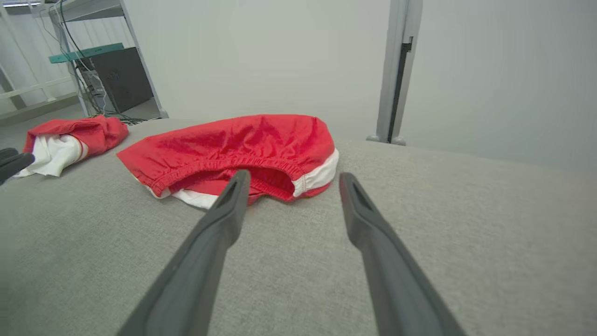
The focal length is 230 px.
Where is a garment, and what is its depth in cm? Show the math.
Location: (183, 161)
Edges: (129, 170), (338, 152)
Size in the image = √((338 - 129)² + (170 - 152)²) = 210 px
True size ≈ 25.7 cm
Depth = focal length × true size / size in the image = 230 × 25.7 / 210 = 28.1 cm
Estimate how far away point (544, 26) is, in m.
0.415
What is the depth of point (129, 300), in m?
0.186
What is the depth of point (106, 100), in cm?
158.8
